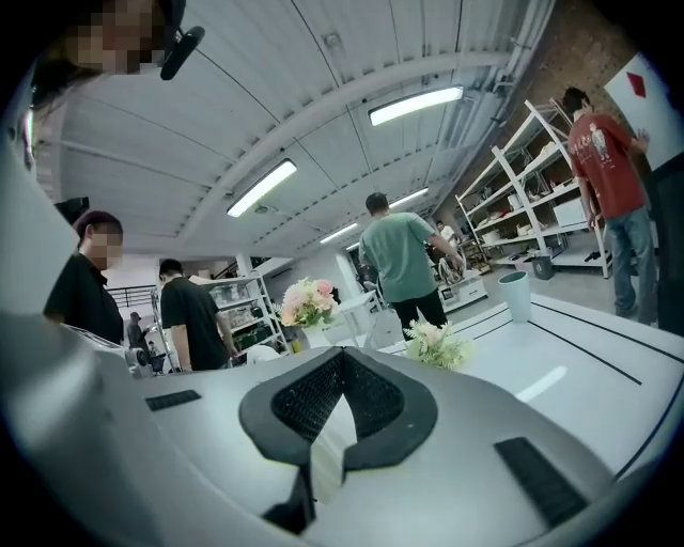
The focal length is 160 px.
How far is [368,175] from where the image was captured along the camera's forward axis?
306.2 centimetres

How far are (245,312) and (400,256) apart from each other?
2783 mm

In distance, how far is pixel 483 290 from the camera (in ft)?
6.361

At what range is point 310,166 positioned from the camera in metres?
2.262

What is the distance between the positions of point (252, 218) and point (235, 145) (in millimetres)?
1713

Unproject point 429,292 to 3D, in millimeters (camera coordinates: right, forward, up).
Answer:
(660, 1160, -188)

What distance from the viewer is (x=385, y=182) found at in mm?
3556

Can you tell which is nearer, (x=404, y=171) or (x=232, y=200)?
(x=232, y=200)

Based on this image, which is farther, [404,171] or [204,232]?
[404,171]

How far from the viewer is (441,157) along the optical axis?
296.7 cm

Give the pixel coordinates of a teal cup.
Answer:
(515, 295)

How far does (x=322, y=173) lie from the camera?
2.553 metres

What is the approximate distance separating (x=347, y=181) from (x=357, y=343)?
298.1cm

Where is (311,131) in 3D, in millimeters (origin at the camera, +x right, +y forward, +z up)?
(-400, 1648, 1694)

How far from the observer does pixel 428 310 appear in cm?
118.7

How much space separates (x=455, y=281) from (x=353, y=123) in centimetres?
256.6

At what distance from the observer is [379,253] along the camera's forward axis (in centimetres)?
125.7

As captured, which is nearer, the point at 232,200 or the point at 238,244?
the point at 232,200
